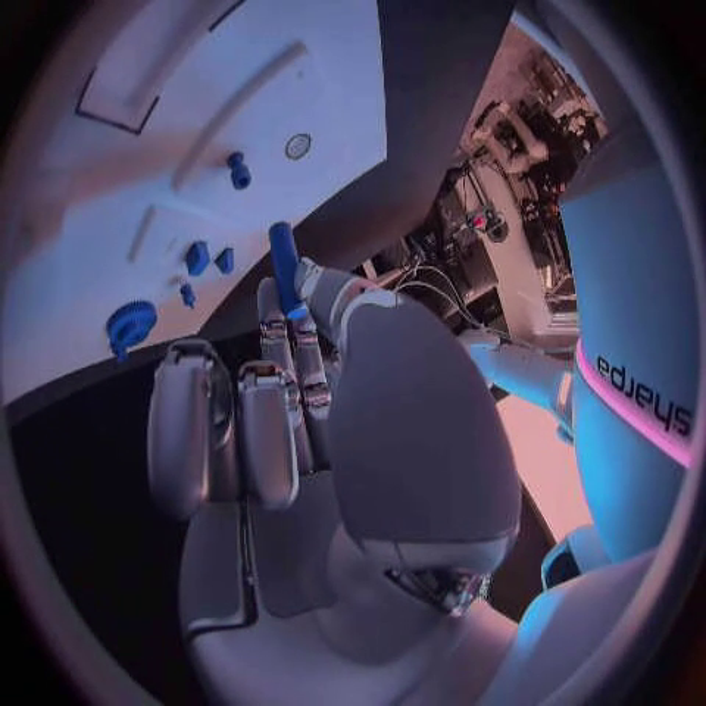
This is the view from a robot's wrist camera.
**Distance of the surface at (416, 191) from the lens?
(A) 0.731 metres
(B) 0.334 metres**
(B) 0.334 metres

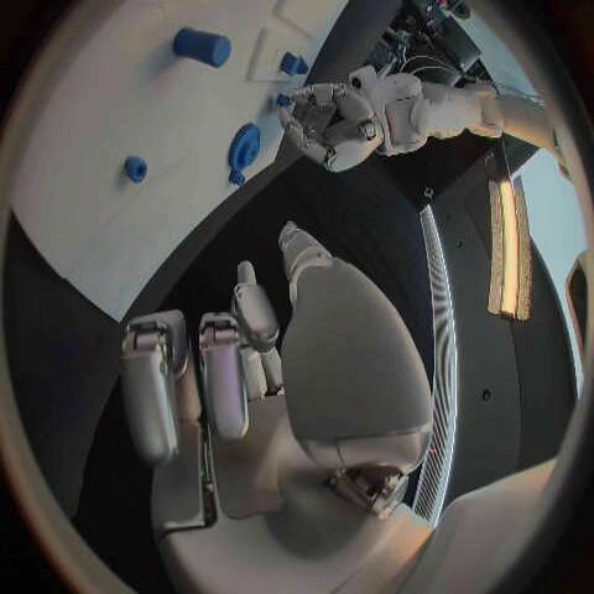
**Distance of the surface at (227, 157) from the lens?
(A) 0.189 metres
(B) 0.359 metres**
(A) 0.189 metres

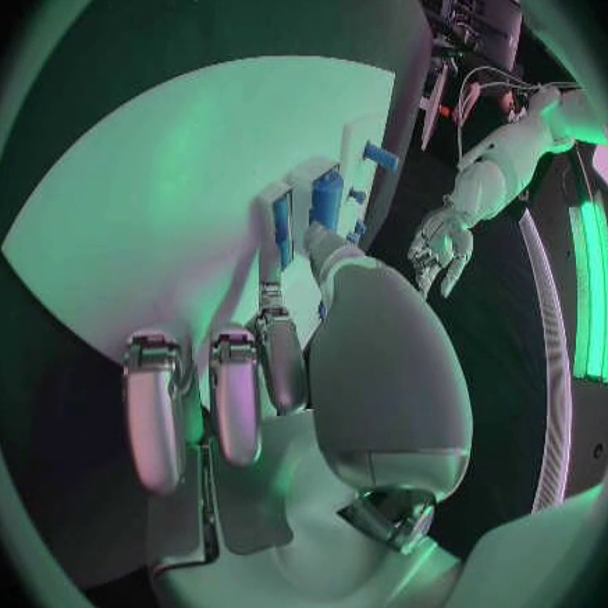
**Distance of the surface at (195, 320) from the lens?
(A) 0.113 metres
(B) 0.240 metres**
(A) 0.113 metres

